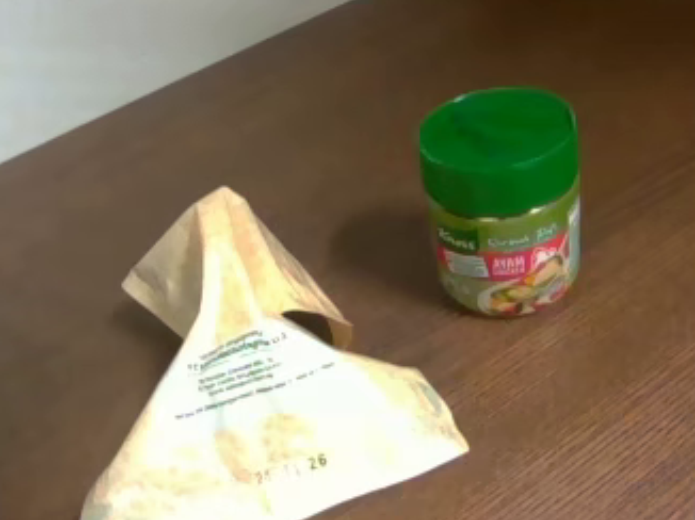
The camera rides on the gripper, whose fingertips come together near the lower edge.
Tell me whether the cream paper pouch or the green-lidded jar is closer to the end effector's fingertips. cream paper pouch
